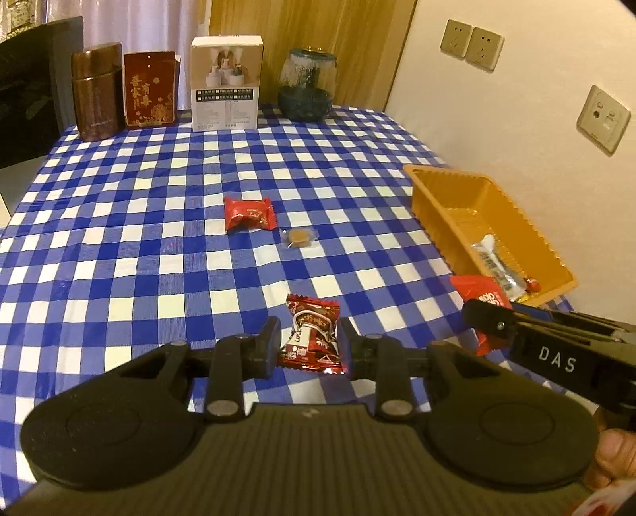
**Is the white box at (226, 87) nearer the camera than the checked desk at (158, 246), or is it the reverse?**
the checked desk

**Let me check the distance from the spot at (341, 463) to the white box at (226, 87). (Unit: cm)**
58.5 centimetres

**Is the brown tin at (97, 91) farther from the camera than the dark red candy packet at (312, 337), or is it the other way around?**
the brown tin

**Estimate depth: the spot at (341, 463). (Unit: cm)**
4.4 centimetres

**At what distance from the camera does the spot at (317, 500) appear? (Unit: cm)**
3.6 centimetres

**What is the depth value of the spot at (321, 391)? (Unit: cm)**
23.7 centimetres

